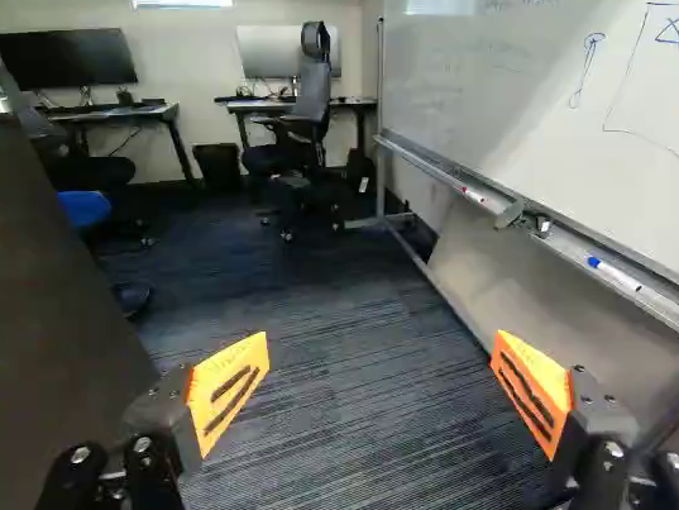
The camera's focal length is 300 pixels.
How distant is the black chair at (x=314, y=90) from the bin at (x=218, y=167)?
Answer: 1.38 m
How distant is the spot at pixel (x=185, y=467) from the dark striped carpet at (x=350, y=372)?
Answer: 1.19 m
How distant is the spot at pixel (x=460, y=201) from the spot at pixel (x=319, y=473)?
Answer: 1.29 m
How distant is the spot at pixel (x=550, y=36) from the spot at pixel (x=434, y=333)?
Answer: 1.13 m
How distant is the spot at pixel (x=224, y=268) from the spot at pixel (x=326, y=52)?
Answer: 1.52 m
how far away is the bin at (x=218, y=167) from the camera in this shot
Answer: 2.99 m
From where this photo was taken, how far away is the dark striped carpet at (x=350, y=372)?
Answer: 1.23 m
What is the depth value of the black chair at (x=314, y=90)?
Answer: 2.04 m
